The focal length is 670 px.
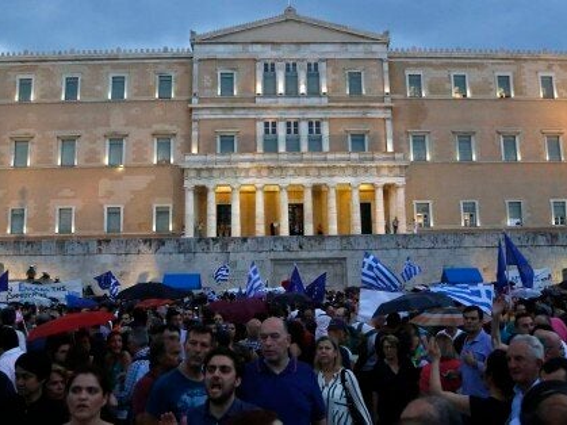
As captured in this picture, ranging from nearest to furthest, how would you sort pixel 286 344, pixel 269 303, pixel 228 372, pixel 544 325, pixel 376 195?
pixel 228 372
pixel 286 344
pixel 544 325
pixel 269 303
pixel 376 195

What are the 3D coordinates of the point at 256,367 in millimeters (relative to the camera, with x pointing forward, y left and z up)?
(4932, 200, -1148)

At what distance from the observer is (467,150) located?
134 ft

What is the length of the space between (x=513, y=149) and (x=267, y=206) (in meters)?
15.7

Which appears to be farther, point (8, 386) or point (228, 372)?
point (8, 386)

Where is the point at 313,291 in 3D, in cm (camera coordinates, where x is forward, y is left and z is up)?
(1653, -74, -197)

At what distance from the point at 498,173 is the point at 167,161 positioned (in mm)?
20023

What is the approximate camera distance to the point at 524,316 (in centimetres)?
742

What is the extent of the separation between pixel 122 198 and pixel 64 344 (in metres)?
33.3

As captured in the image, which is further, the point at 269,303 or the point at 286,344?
the point at 269,303

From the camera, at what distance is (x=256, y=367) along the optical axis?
4.93 m

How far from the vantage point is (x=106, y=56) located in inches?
1600

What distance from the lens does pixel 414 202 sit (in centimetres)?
3943

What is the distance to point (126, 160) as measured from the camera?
130 feet

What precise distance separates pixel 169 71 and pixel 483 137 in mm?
19662

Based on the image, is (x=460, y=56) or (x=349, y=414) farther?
(x=460, y=56)

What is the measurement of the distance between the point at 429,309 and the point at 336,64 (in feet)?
107

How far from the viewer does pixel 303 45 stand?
39865mm

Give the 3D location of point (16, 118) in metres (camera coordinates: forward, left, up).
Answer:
(40.18, 16.04, 5.66)

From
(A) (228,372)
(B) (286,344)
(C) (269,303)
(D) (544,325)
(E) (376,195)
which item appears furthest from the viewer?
(E) (376,195)

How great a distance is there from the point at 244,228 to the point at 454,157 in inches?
529

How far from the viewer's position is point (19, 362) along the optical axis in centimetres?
470

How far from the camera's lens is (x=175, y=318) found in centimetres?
891
